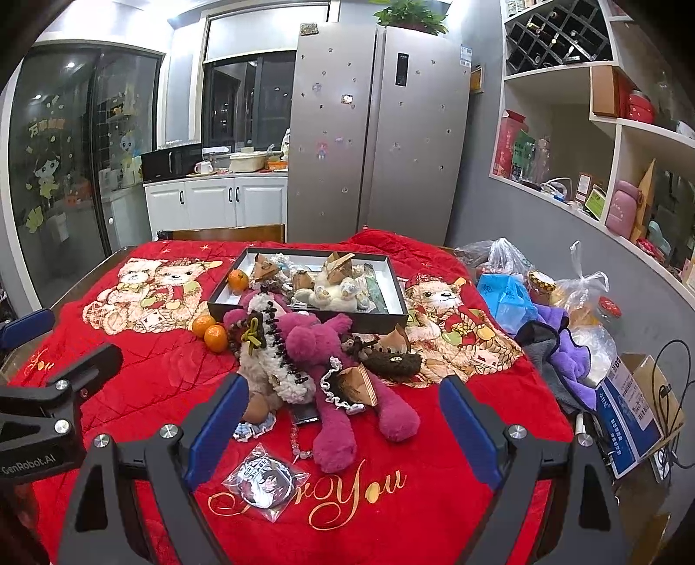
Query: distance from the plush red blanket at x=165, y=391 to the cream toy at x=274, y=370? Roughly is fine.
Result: approx. 17 centimetres
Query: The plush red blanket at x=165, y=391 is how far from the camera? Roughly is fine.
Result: approx. 28 centimetres
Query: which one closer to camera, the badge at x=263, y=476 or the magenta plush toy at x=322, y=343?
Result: the badge
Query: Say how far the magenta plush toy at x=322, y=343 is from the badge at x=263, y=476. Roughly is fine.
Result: approx. 15 centimetres
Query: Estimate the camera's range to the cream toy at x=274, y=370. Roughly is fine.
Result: approx. 26 centimetres
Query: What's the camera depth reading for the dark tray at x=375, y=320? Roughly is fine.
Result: approx. 40 centimetres
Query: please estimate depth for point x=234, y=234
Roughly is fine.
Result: approx. 78 centimetres
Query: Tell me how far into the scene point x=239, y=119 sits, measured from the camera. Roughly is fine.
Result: approx. 180 centimetres
